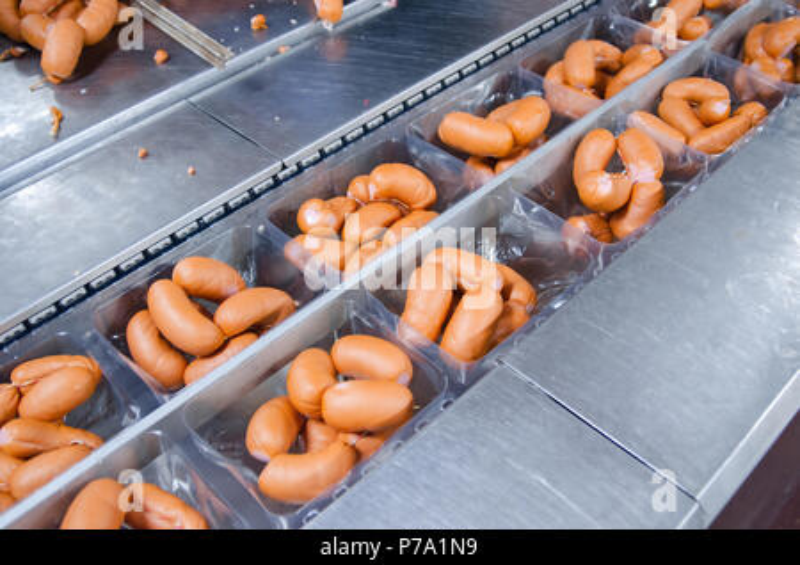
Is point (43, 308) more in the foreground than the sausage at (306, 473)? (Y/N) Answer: N
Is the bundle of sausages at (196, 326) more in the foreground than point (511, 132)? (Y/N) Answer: Y
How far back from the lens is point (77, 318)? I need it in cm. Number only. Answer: 108.8
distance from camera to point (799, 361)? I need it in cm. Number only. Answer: 102.1
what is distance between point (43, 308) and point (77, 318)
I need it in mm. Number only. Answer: 71
